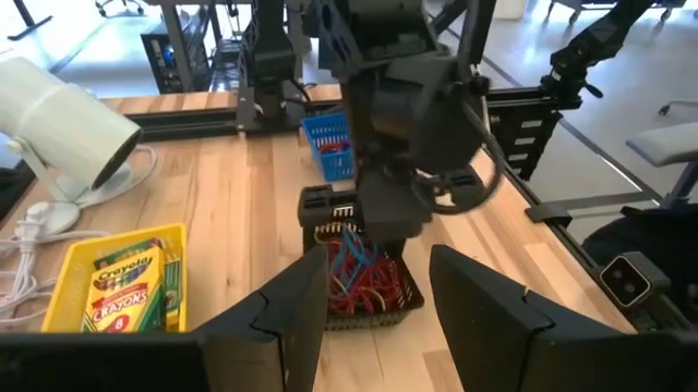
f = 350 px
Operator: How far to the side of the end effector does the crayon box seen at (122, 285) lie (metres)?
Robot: 0.238 left
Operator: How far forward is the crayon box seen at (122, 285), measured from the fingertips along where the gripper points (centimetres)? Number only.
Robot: 20.0
